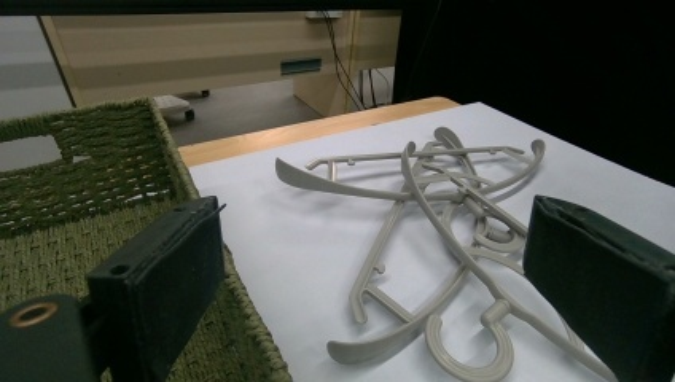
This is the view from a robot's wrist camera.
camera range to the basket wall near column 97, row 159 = 333 mm
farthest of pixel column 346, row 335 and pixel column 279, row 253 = pixel column 279, row 253
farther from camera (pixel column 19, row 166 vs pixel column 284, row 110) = pixel column 284, row 110
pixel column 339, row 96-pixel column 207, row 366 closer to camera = pixel column 207, row 366
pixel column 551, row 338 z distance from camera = 276 mm
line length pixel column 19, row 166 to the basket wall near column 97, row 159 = 1172 mm
